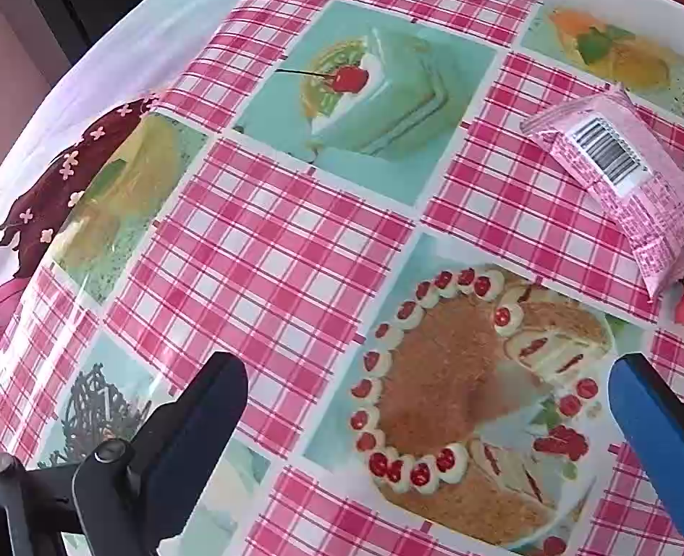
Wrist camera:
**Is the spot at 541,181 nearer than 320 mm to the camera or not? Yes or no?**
Yes.

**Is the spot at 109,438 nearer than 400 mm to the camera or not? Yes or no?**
Yes.

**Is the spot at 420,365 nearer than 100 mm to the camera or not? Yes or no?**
No.

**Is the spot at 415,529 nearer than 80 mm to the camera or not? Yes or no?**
No.

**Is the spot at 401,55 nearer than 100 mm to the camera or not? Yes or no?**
No.

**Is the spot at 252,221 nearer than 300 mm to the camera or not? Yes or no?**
Yes.

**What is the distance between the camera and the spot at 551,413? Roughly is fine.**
165 mm.

